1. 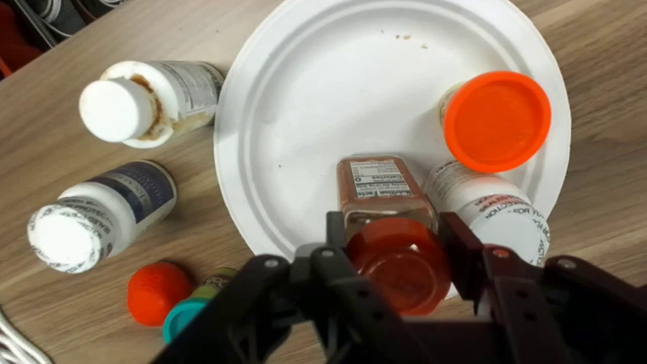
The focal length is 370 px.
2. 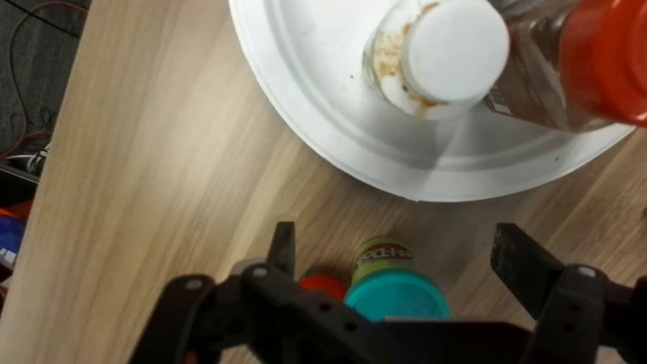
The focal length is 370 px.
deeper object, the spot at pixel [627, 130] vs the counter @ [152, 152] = the counter @ [152, 152]
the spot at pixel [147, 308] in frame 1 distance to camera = 10.0 inches
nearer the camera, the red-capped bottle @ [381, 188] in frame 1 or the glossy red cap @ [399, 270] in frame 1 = the glossy red cap
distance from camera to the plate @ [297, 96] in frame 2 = 7.0 inches
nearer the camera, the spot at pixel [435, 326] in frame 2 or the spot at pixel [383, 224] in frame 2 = the spot at pixel [435, 326] in frame 2
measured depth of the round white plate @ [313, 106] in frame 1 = 9.6 inches
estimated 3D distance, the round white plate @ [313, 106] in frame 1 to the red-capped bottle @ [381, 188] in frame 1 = 3.5 inches
